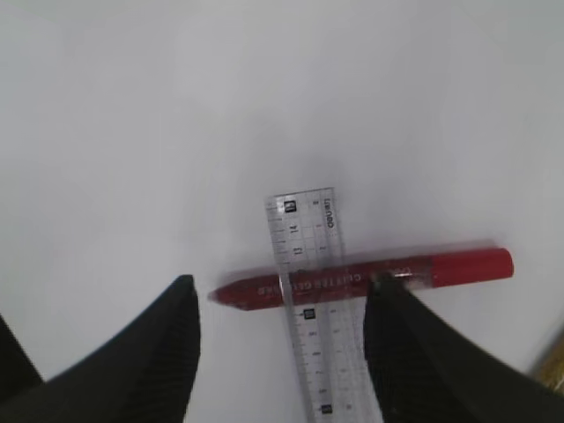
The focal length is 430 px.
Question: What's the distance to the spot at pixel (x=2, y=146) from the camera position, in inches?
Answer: ~8.4in

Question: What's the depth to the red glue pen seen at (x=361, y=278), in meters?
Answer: ~0.187m

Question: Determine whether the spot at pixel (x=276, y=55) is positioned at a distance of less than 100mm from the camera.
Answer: No

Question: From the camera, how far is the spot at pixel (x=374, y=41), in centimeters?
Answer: ~18.3cm

